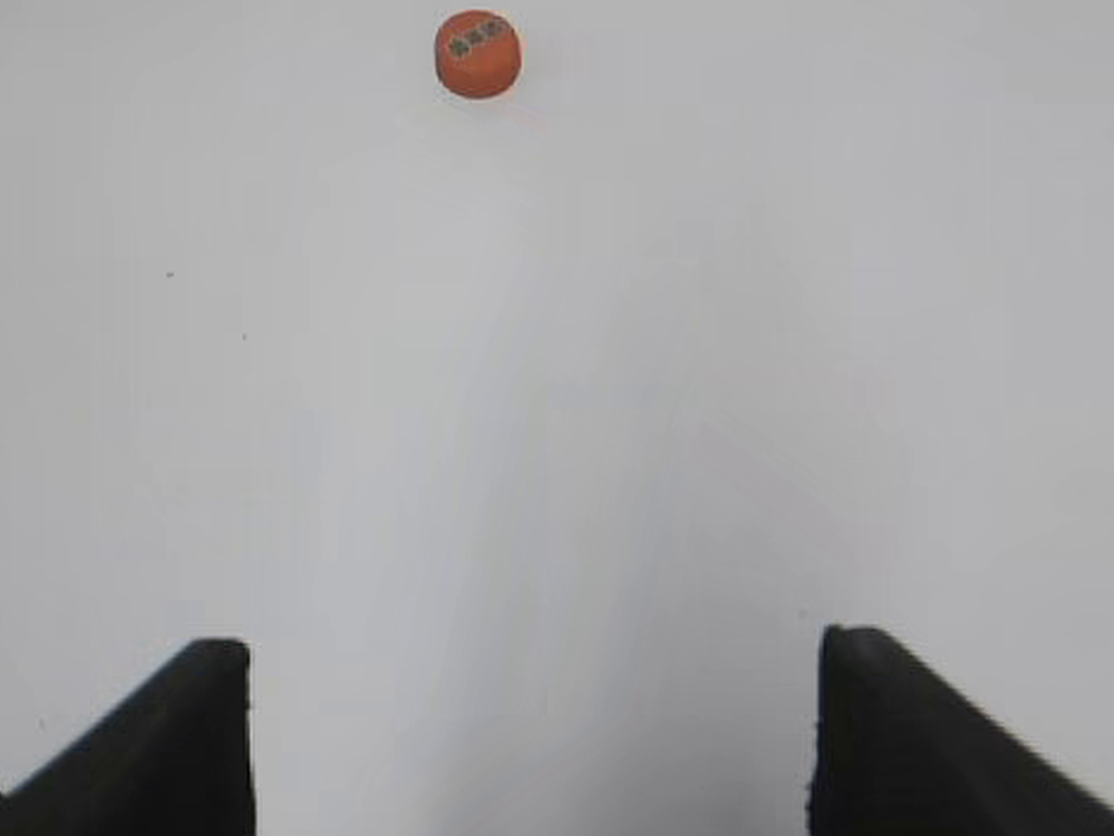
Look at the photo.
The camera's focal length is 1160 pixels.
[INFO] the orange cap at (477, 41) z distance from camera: 15.6 inches.
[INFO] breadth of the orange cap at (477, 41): 1.1 inches.
